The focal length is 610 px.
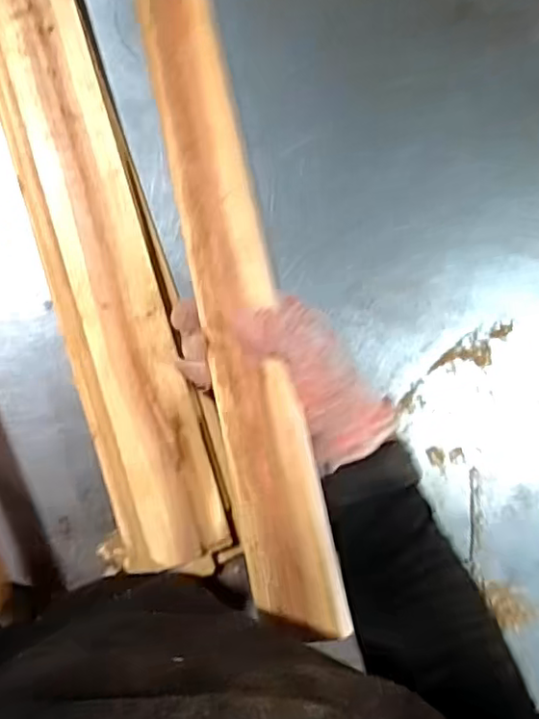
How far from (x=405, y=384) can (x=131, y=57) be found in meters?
0.366

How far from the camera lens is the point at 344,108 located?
0.536 metres

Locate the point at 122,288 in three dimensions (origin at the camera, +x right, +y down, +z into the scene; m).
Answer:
(-0.107, -0.052, 0.433)

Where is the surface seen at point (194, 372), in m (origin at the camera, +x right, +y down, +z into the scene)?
(-0.053, 0.008, 0.427)

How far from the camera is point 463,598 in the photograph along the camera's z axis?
1.275 ft

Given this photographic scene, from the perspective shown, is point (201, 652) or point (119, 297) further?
point (119, 297)

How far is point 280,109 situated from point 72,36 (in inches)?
7.26

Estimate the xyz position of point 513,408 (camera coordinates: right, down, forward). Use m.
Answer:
(0.222, 0.043, 0.572)

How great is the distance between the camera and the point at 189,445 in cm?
45.1

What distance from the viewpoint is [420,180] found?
55.4cm

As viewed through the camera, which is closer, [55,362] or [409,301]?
[55,362]

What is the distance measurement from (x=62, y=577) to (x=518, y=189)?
0.527m

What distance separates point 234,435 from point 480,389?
0.266 m

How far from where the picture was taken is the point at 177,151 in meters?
0.432

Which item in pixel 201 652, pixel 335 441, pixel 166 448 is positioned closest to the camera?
pixel 201 652

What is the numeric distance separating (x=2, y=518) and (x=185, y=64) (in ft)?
1.238

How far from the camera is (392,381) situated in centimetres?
54.0

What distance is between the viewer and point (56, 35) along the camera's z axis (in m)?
0.413

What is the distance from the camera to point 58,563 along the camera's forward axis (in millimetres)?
494

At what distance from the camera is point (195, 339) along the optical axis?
1.391ft

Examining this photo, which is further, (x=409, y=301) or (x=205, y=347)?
(x=409, y=301)

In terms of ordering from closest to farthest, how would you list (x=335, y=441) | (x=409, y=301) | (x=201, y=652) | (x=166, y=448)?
(x=201, y=652) < (x=335, y=441) < (x=166, y=448) < (x=409, y=301)

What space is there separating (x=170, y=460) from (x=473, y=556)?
30.1 centimetres
